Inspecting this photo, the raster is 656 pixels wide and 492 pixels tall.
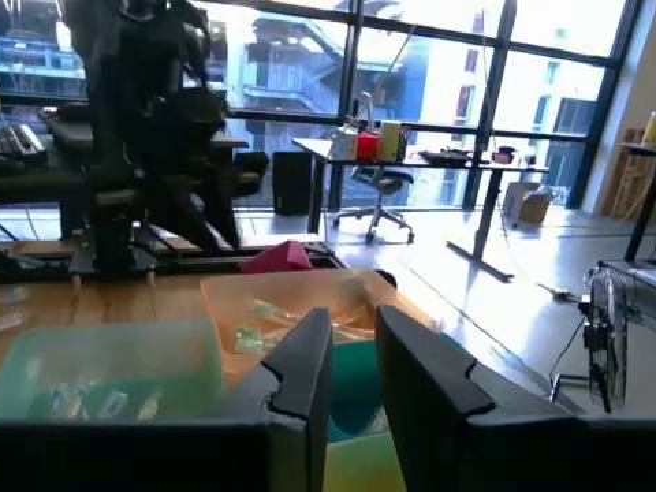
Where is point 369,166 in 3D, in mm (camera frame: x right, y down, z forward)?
(225, -436, 2420)

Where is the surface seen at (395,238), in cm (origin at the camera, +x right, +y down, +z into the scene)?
(55.6, -6.3, 368.0)

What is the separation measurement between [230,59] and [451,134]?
6.851 ft

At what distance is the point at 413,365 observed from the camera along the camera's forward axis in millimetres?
76

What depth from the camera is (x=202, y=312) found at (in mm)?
622

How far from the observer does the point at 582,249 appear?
12.801 feet

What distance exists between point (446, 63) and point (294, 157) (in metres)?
1.652

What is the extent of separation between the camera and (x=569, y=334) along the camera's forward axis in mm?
2462

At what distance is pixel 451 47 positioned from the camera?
12.668 ft

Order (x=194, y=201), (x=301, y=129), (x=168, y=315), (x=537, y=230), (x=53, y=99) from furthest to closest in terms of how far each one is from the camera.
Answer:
(x=537, y=230), (x=301, y=129), (x=53, y=99), (x=168, y=315), (x=194, y=201)

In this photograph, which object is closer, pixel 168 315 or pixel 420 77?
pixel 168 315

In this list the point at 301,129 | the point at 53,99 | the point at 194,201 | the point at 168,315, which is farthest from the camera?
the point at 301,129

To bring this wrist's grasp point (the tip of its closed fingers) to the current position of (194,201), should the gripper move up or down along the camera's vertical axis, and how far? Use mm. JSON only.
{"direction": "up", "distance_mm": 62}

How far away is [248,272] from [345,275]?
171 millimetres

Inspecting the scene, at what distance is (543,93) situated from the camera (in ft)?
14.361

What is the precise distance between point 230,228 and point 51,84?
11.078ft

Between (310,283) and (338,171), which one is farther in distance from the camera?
(338,171)

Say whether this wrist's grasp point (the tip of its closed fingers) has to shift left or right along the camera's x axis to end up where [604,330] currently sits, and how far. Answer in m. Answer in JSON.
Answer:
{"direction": "right", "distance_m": 1.040}

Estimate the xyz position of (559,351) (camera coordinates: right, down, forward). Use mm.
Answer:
(1175, 538, 2264)

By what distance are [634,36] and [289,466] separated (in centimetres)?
554.8

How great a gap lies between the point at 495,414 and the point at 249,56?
12.106 feet

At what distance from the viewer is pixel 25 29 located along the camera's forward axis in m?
2.868

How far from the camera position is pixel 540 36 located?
4.123m

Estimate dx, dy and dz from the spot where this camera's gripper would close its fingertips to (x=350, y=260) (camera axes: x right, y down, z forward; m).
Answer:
(0.150, 0.082, 3.039)

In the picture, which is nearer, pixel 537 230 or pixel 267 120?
pixel 267 120

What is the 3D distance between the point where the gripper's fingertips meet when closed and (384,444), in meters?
0.278

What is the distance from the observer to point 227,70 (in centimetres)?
336.9
